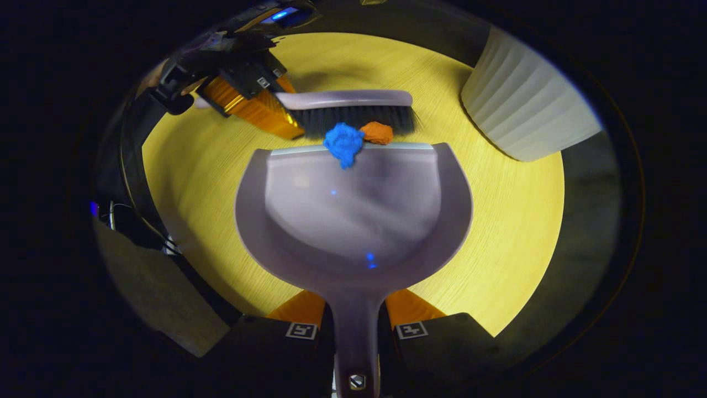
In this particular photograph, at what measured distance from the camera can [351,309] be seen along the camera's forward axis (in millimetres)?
92

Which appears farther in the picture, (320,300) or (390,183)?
(390,183)

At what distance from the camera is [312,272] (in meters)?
0.141

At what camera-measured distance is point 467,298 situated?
0.159m

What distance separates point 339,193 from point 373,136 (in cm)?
7.4

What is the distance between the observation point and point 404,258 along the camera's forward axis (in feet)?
0.505

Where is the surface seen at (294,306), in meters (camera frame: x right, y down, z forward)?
(-0.040, 0.077, 0.092)

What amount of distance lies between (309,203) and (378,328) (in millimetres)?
141

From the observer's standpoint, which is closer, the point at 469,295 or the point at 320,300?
the point at 320,300

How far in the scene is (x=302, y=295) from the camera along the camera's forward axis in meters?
0.109

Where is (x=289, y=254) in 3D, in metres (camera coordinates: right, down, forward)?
(-0.062, 0.055, 0.153)

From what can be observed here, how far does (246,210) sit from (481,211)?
260 millimetres

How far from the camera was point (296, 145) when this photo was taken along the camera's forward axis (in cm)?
19.9

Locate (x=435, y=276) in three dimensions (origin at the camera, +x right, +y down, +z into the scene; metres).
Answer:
(0.091, 0.093, 0.169)

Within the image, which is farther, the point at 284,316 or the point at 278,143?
the point at 278,143

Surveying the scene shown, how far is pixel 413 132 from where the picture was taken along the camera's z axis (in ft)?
0.646

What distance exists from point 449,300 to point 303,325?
0.182 meters

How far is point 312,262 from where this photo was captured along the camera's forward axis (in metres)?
0.154

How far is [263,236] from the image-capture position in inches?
5.75

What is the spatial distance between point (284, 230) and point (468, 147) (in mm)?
257

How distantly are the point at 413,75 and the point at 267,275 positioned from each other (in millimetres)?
417
